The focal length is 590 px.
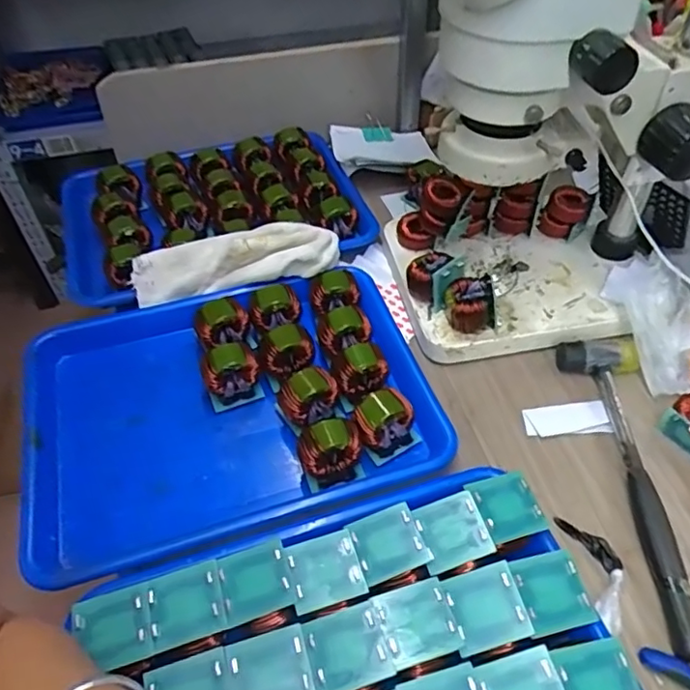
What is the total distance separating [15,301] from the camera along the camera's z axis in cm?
173.9

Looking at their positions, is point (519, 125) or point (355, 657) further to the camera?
point (519, 125)

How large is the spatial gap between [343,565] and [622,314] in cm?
36.8

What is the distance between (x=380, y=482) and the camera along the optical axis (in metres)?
0.448

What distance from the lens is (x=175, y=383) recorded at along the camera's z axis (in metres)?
0.557

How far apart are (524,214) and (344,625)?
1.475ft

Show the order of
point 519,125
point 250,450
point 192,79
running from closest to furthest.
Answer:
1. point 519,125
2. point 250,450
3. point 192,79

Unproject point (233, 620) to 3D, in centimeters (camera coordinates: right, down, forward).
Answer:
(-6.9, 17.1, 36.5)

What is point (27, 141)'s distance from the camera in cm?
146.7

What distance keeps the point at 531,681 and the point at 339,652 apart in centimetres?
11.2

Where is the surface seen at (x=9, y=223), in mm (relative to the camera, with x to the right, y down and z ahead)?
(-919, -332, 1610)

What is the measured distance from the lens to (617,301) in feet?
1.866

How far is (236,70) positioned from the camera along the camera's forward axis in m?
0.735

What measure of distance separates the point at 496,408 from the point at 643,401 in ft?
0.432

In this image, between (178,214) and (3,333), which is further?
(3,333)

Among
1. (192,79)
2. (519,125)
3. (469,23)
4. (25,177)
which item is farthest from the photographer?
(25,177)

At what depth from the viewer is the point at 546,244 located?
63.6 cm

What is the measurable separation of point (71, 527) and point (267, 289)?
263 mm

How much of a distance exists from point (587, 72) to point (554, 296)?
0.804 feet

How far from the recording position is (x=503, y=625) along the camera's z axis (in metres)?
0.357

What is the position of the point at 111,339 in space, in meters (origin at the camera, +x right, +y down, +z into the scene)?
(-0.228, -0.005, 0.575)

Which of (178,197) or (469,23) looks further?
(178,197)

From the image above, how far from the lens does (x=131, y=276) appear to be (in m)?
0.587
